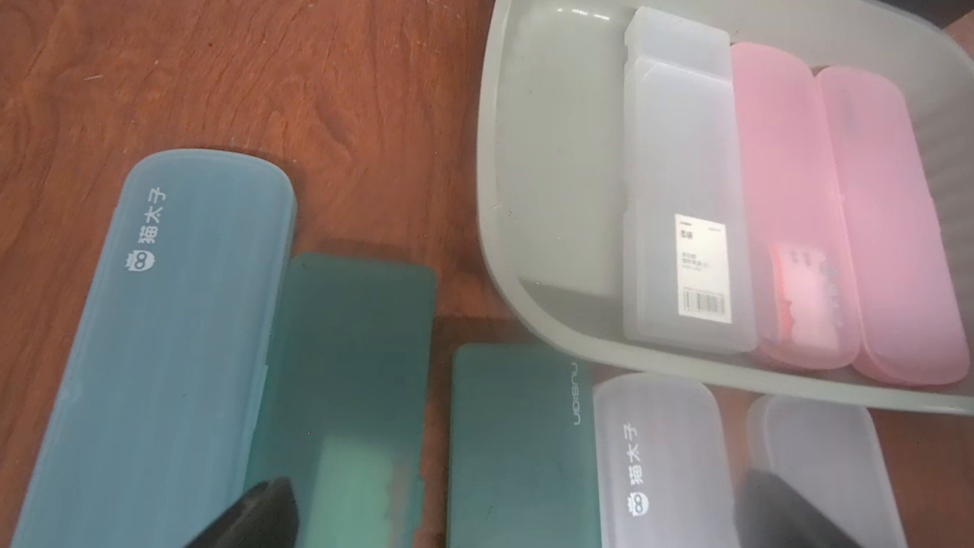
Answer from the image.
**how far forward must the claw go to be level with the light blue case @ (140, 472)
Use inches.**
2.6

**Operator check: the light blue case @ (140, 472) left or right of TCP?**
left

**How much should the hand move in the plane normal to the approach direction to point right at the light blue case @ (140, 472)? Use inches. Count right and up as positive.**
[-6.0, -3.2]

